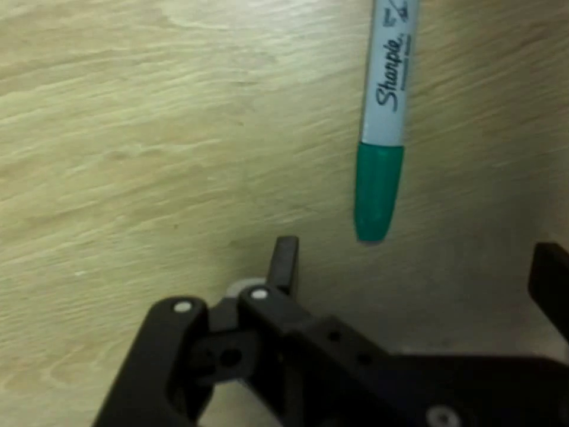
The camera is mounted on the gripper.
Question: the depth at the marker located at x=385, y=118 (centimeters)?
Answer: 20.1 centimeters.

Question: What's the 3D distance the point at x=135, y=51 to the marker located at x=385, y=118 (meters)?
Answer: 0.118 meters.

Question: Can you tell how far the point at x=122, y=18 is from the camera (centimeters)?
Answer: 20.0 centimeters.

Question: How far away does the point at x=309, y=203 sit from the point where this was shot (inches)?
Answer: 9.1 inches.

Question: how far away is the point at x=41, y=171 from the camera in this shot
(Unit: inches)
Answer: 8.8 inches.

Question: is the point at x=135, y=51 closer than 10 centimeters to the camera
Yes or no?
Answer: No.

